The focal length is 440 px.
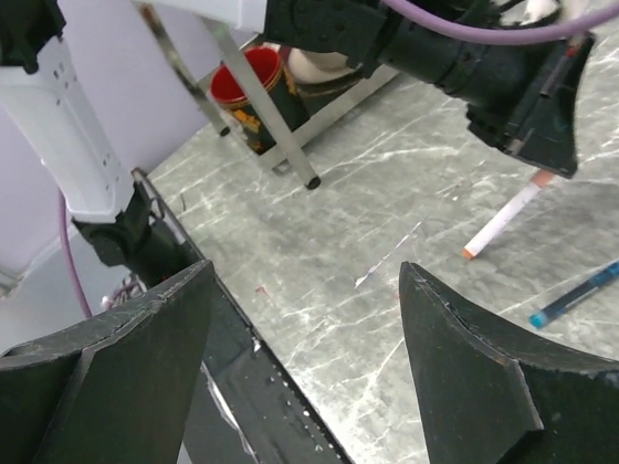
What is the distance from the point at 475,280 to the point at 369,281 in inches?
4.22

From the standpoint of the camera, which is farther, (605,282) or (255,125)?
(255,125)

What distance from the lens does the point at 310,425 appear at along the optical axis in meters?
0.397

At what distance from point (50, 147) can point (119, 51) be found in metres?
0.394

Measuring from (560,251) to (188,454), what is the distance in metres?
0.402

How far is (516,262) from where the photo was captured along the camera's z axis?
1.309ft

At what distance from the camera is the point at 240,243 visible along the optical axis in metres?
0.584

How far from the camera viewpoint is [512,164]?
0.463m

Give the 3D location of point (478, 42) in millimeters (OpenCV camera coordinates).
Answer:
(105, -118, 264)

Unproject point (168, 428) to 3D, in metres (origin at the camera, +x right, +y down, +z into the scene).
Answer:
(-0.035, 0.048, 0.109)

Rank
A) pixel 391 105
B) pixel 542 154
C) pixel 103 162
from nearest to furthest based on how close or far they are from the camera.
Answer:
1. pixel 542 154
2. pixel 103 162
3. pixel 391 105

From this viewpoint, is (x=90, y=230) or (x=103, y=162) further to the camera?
(x=90, y=230)

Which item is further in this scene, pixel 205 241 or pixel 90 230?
pixel 205 241

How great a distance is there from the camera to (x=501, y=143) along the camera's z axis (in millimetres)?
327

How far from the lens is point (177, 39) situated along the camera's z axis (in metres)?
0.755

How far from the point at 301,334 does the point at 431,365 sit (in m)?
0.365

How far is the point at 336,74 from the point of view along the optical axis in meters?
0.627

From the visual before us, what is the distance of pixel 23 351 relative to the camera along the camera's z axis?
7.6cm

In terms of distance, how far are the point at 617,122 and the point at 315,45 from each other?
1.151 feet

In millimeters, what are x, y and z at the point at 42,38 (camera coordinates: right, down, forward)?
(-210, -153, 339)

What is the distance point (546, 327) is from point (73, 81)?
460 millimetres

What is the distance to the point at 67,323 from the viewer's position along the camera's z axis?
2.120 feet

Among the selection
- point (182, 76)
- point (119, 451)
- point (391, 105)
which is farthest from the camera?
point (182, 76)
